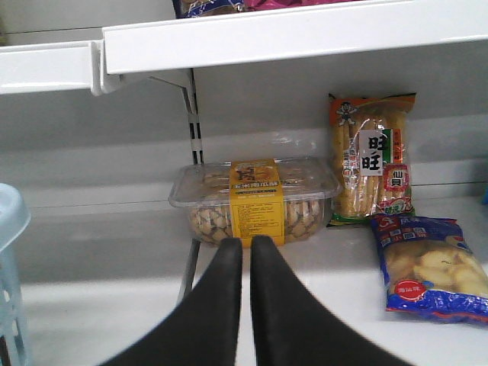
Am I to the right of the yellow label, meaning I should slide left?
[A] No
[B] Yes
A
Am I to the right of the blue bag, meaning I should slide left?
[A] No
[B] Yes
A
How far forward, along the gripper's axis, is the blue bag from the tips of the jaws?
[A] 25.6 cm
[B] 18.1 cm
A
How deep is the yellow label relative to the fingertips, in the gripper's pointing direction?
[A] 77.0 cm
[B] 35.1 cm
B
